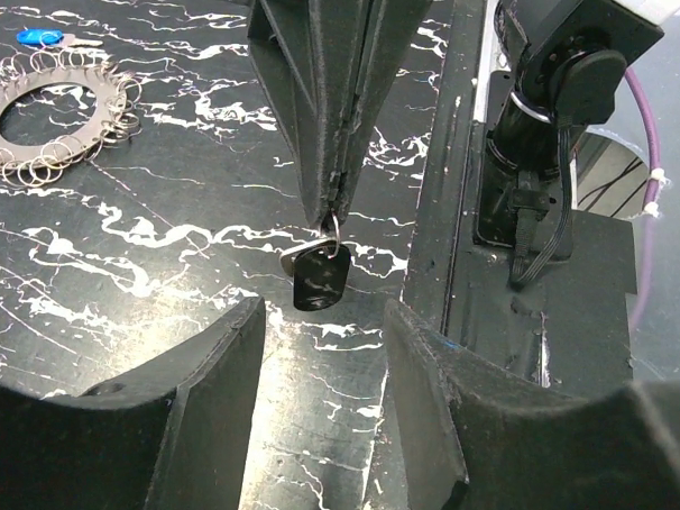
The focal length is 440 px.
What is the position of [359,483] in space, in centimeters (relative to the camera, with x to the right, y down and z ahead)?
(1.1, 12.8, 24.6)

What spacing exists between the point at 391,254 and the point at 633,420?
0.289m

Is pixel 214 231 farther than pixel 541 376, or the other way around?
pixel 214 231

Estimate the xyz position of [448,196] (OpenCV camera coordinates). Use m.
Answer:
(0.087, -0.047, 0.356)

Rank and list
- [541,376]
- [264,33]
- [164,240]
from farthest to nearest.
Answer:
[164,240], [541,376], [264,33]

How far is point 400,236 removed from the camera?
33.1 cm

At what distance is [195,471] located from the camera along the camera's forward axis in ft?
0.239

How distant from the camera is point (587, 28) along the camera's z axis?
240 mm

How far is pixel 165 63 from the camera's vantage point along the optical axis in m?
0.433

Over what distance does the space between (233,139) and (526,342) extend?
0.281m

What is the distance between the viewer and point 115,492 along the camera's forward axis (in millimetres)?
52

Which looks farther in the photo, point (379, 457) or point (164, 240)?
point (164, 240)

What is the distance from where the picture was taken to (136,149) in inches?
14.67

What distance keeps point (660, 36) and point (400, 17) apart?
0.677ft

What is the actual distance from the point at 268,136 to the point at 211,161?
0.178 ft

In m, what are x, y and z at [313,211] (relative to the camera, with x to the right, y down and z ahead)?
(-0.009, -0.015, 0.149)

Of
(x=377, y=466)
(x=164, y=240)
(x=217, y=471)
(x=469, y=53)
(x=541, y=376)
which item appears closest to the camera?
(x=217, y=471)

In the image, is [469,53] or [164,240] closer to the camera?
[164,240]

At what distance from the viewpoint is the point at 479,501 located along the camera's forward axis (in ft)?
0.214

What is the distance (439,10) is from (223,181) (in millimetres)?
319

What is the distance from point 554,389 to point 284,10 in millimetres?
258

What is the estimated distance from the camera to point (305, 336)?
0.952 ft

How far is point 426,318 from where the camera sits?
0.303m
